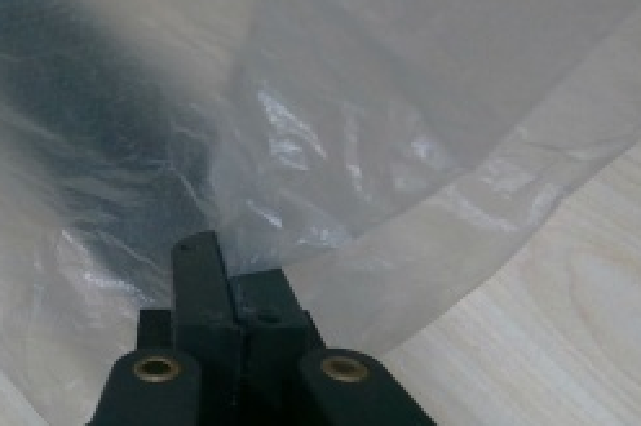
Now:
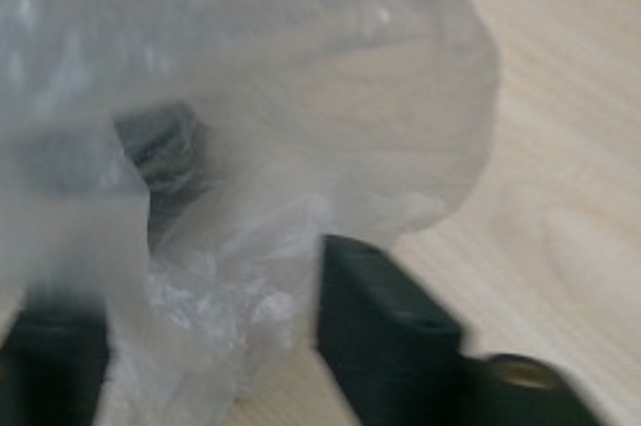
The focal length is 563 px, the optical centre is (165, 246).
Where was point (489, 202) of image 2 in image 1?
[518, 247]
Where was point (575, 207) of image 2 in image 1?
[599, 253]
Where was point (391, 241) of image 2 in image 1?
[426, 284]
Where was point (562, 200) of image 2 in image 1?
[587, 245]
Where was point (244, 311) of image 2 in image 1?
hidden
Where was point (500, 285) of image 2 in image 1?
[529, 327]
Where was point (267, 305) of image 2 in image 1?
hidden
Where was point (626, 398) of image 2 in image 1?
out of view
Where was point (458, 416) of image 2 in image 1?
on the gripper
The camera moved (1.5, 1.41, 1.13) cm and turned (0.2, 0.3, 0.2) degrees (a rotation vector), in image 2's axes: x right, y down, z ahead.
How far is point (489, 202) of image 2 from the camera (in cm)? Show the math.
In image 1: (518, 247)
Lens distortion: small
With the camera's turn undone = (518, 247) rotated by (-0.2, -0.3, -0.2) degrees = (514, 248)
Parallax in y = 248 - 202 = 46 px
Pixels from centre = 248 - 246 = 2 px
Depth = (focal length · move down - pixels from centre · move ahead) / parallax = (563 · 1.41 - 2 · 1.13) / 46 = (793.83 - 2.26) / 46 = 791.57 / 46 = 17.2 cm
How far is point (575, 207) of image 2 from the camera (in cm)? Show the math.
In image 1: (599, 253)
Lens distortion: small
With the camera's turn undone = (599, 253) rotated by (-0.2, -0.3, -0.2) degrees = (594, 253)
Parallax in y = 253 - 207 = 46 px
Pixels from centre = 253 - 246 = 7 px
Depth = (focal length · move down - pixels from centre · move ahead) / parallax = (563 · 1.41 - 7 · 1.13) / 46 = (793.83 - 7.91) / 46 = 785.92 / 46 = 17.1 cm
